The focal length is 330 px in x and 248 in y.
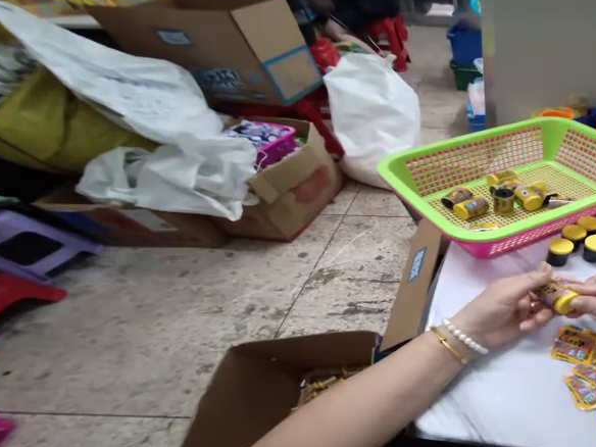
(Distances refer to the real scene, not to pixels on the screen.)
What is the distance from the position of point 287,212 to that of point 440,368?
1.356m

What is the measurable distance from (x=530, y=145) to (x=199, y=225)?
1.421 meters

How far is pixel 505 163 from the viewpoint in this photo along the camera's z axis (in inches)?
20.52

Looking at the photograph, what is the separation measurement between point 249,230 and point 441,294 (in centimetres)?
130.4

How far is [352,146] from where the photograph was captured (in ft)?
5.527

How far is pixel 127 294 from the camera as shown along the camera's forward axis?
1.863 metres

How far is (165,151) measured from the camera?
1678mm

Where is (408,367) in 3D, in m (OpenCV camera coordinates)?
(0.074, 0.163, 0.276)

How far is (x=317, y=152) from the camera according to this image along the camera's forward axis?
1.660m

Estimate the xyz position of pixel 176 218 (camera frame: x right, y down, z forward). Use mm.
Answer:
(-392, -5, 1734)

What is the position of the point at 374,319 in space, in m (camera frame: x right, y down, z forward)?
(0.197, 0.420, 1.161)

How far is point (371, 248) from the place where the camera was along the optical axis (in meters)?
1.462

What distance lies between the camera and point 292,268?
5.044 feet

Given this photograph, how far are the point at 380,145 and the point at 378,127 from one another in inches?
3.57

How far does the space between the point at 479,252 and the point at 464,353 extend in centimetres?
19.2

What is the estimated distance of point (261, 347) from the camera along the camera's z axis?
976 mm

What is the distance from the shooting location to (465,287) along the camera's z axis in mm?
385
